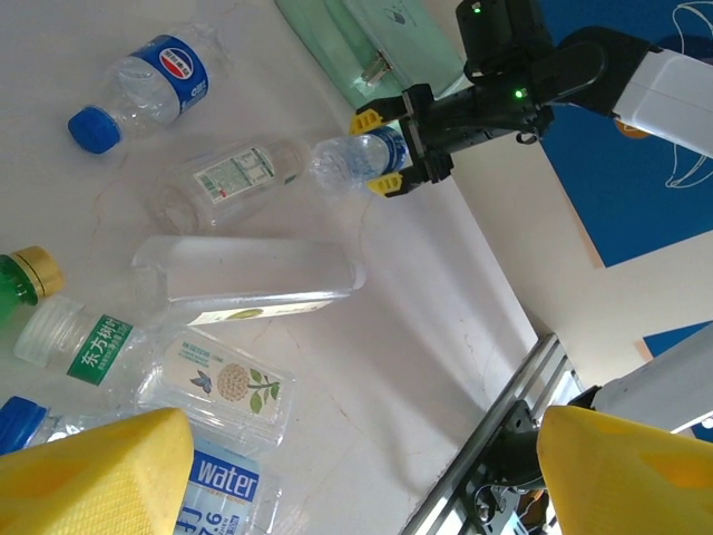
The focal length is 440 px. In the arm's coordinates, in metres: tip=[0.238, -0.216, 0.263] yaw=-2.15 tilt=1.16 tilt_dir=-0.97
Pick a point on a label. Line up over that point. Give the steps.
Label: at (97, 353)
Where the gripper would land: (81, 500)
Offset right in the image ≈ -0.023 m (as if seen from straight overhead; perspective puts the point's pixel right of the landing spot)
Offset up in the image ≈ 0.071 m
Image right, in the arm's axes = (cos(yaw), sin(yaw)) = (cos(-2.15), sin(-2.15)) = (-0.547, -0.837)
Image up, in the arm's axes = (-sin(yaw), cos(yaw)) = (0.837, -0.547)
Move = offset right × image right + offset up × image up = -0.023 × (-0.547, -0.837) + 0.071 × (0.837, -0.547) = (0.072, -0.020) m
Target = tip + move = (0.238, -0.216) + (0.072, -0.020) = (0.310, -0.236) m
Distance to move = √(0.072² + (-0.020)²) = 0.075 m
Already lined up (within 0.02 m)? 0.075 ≥ 0.02, so no
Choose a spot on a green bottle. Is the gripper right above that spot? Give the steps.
Green bottle: at (30, 275)
Where the gripper would land: (81, 500)
Offset right in the image ≈ -0.067 m
Offset up in the image ≈ 0.103 m
Image right, in the arm's axes = (cos(yaw), sin(yaw)) = (cos(-2.15), sin(-2.15)) = (-0.547, -0.837)
Image up, in the arm's axes = (-sin(yaw), cos(yaw)) = (0.837, -0.547)
Move = offset right × image right + offset up × image up = -0.067 × (-0.547, -0.837) + 0.103 × (0.837, -0.547) = (0.123, 0.000) m
Target = tip + move = (0.238, -0.216) + (0.123, 0.000) = (0.361, -0.216) m
Distance to move = √(0.123² + 0.000²) = 0.123 m
Lined up (within 0.02 m)? 0.123 ≥ 0.02, so no
